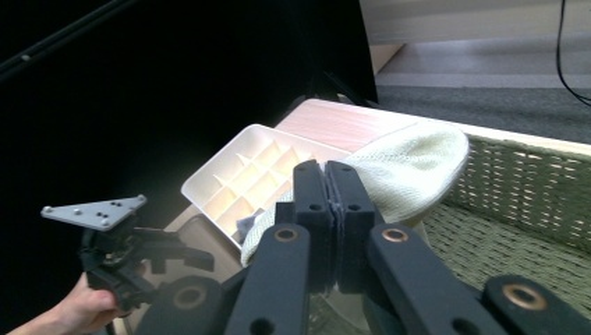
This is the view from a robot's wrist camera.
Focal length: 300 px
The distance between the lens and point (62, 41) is 1009 millimetres.
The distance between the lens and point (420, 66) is 1817 millimetres.
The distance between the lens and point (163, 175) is 1343 millimetres.
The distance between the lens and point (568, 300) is 270 millimetres.
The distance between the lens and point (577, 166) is 247 millimetres.
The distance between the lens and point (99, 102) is 1117 millimetres.
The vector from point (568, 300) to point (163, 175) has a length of 1358 millimetres.
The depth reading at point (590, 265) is 282 millimetres.
